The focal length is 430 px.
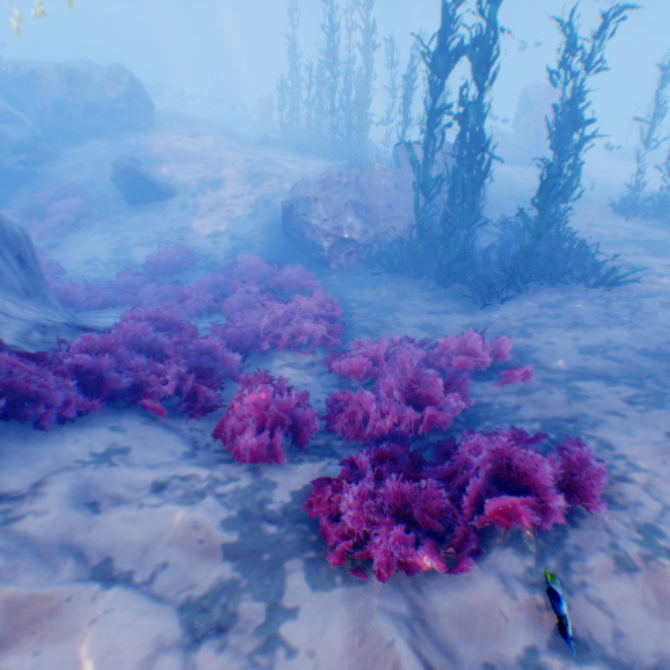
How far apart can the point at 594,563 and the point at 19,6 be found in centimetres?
9622

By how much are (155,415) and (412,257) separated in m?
8.41

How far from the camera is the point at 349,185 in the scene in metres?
13.0

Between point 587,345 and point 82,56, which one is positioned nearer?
point 587,345

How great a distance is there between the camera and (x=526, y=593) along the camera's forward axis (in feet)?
9.52

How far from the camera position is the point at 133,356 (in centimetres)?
517

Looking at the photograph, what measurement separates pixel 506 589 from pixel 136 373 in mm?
4137

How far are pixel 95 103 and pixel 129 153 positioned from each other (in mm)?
6691

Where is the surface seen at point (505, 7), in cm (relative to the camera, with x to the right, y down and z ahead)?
(1748, -3366, 4034)

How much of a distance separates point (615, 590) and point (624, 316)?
6.29m

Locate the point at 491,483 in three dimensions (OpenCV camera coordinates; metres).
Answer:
(1.25, 1.15, 3.44)

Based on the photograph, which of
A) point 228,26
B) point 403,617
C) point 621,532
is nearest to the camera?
point 403,617

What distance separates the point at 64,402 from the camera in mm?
4219

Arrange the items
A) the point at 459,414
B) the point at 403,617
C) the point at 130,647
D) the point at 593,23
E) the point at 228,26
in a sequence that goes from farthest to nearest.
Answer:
the point at 228,26
the point at 593,23
the point at 459,414
the point at 403,617
the point at 130,647

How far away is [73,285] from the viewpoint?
11.0 m

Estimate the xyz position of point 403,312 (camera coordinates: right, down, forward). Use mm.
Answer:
(1551, -534, 9511)

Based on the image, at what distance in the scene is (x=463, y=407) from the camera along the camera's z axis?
508 cm

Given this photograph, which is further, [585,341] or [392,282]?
[392,282]

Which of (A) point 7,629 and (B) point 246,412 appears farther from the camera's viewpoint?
(B) point 246,412

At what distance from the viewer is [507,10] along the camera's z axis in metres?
41.3

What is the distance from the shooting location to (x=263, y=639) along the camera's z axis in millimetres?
2652

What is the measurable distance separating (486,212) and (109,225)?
12.8 m

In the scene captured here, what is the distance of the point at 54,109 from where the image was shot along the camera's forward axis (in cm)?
1917
